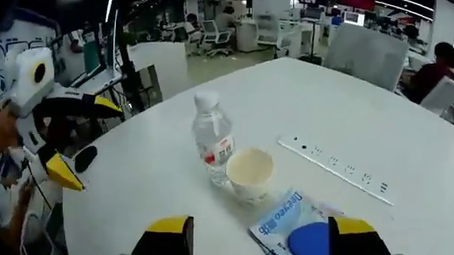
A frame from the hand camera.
Quick one: tapping the paper cup to move it farther from the white power strip. right or left side, as seen in the image?

right

If the white power strip gets towed away from the middle of the image, which side goes last, left or right?

left

To drag a selection box from the center of the bottle near [211, 124] to the center of the paper cup in top-origin pixel coordinates, would the y displacement be positive or negative?

positive

To drag a selection box from the center of the paper cup to the center of the bottle near [211, 124] in top-origin pixel coordinates, would the y displacement be negative or positive?

negative

